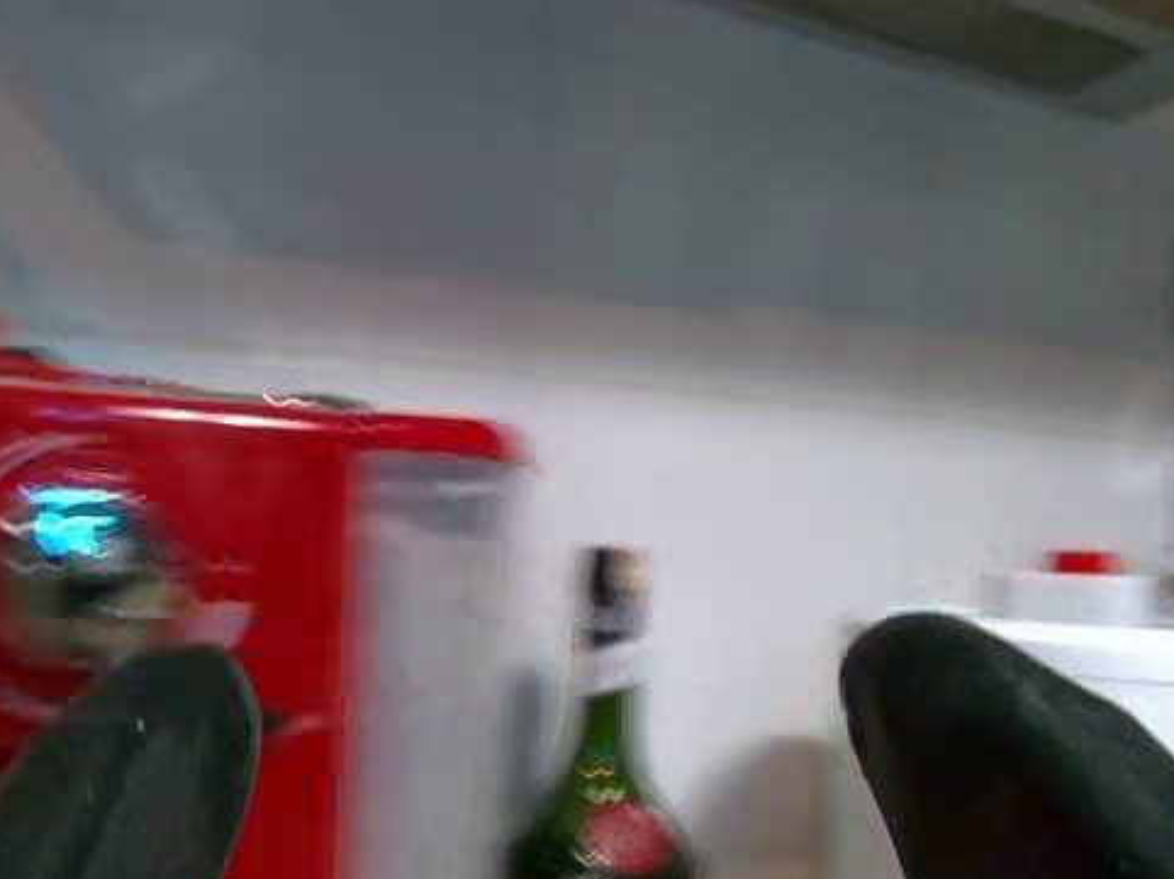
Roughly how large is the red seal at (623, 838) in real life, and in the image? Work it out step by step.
Physical span ~ 4.7 cm
Opposite edges: (580, 838), (673, 838)
Span in pixels = 673 - 580 = 93 px
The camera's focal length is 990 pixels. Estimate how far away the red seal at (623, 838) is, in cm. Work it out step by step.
Depth = focal length * physical span / span in pixels = 990 * 4.7 / 93 = 50.0 cm
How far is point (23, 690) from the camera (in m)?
0.262
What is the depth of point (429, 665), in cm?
33.0
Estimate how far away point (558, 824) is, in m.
0.470
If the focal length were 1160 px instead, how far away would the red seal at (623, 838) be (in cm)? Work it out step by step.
Depth = focal length * physical span / span in pixels = 1160 * 4.7 / 93 = 58.6 cm
